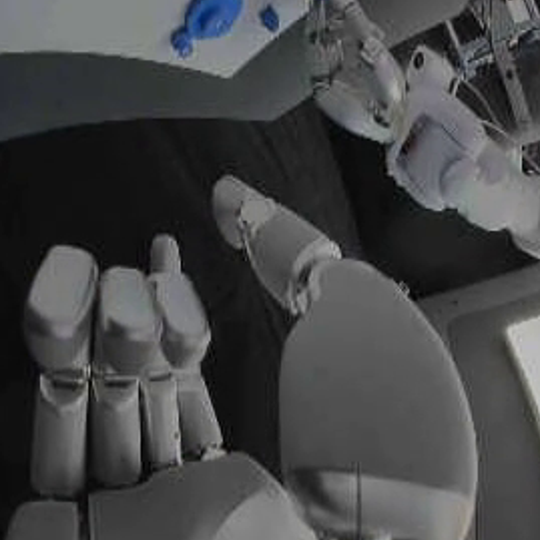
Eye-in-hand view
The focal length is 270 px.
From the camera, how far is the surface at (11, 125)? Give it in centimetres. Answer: I'd estimate 17.6 cm.
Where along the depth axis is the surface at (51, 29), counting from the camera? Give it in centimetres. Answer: The camera is 13.0 cm from the surface at (51, 29).
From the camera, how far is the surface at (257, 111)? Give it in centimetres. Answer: About 69.0 cm from the camera.
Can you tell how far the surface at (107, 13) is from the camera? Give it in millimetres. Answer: The depth is 157 mm.
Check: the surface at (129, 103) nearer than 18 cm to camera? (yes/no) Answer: No
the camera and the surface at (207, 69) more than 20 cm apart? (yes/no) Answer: Yes
